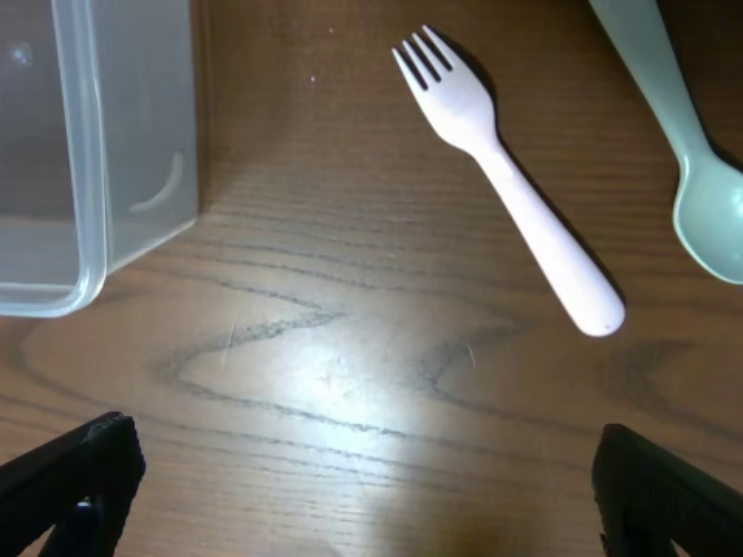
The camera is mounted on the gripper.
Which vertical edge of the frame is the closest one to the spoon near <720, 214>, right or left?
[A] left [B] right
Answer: [B]
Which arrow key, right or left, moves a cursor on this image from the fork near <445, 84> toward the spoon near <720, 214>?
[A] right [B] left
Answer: [A]
